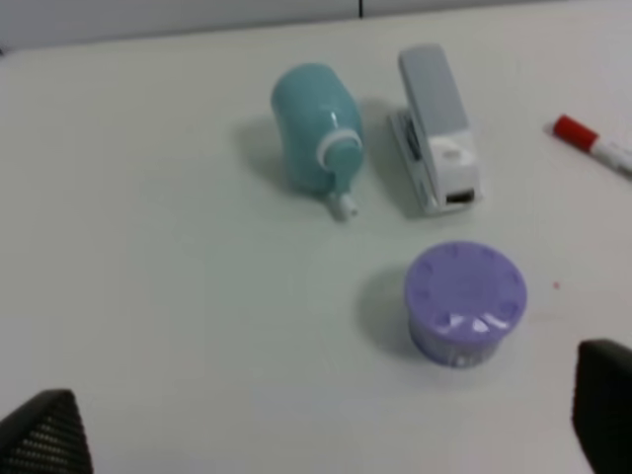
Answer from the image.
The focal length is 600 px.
### Does the camera see the purple round dotted-lid container @ x=465, y=300 at a greater distance than the white stapler @ x=439, y=129? (yes/no)
no

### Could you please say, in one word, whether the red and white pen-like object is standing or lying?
Lying

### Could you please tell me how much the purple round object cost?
I'm afraid the photo can't show what the purple round object cost.

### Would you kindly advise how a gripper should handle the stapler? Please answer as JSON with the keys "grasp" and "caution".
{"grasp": "Hold it gently across its narrow sides, near the middle.", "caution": "Avoid pressing the top down onto the base, as it may release a staple."}

